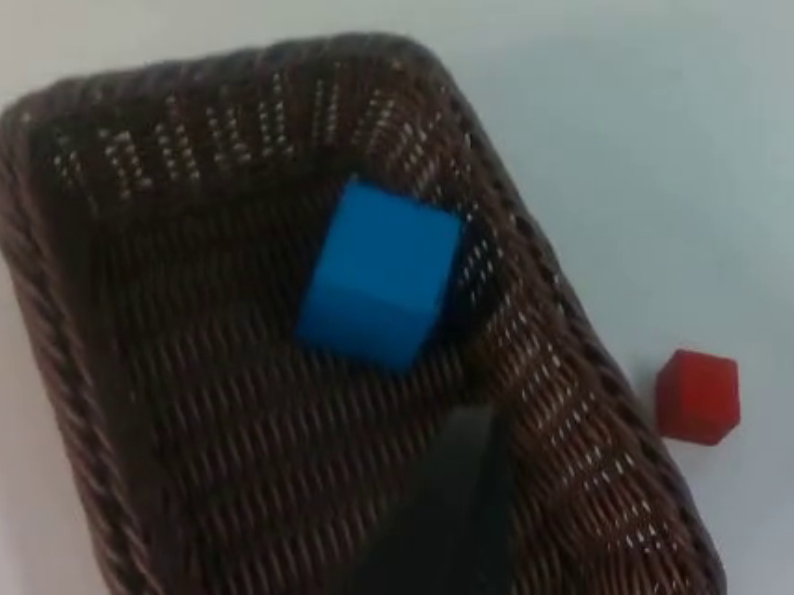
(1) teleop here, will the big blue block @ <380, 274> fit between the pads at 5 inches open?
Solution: Yes.
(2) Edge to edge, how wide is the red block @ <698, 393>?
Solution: Roughly 1.5 inches.
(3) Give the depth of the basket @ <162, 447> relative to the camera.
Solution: Roughly 17.1 inches.
